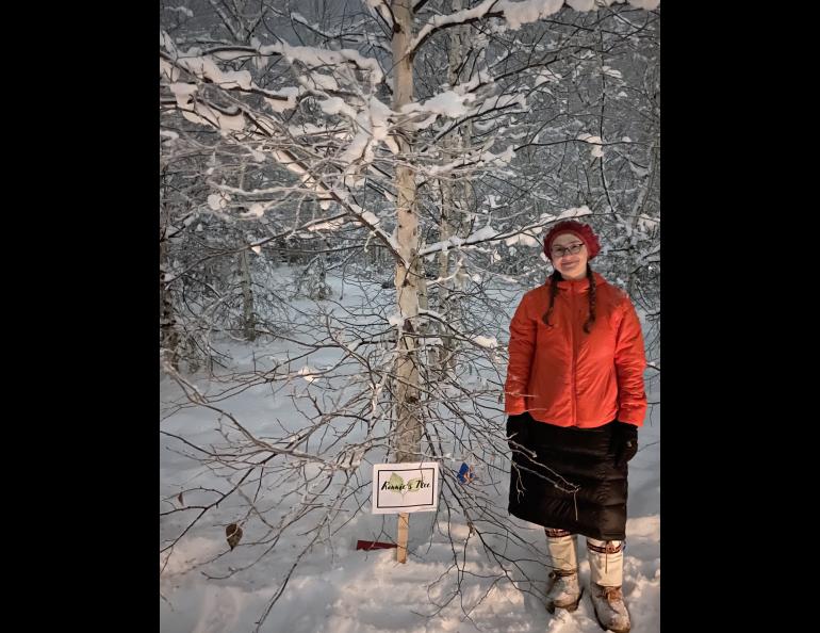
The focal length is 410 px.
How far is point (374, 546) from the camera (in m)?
2.179
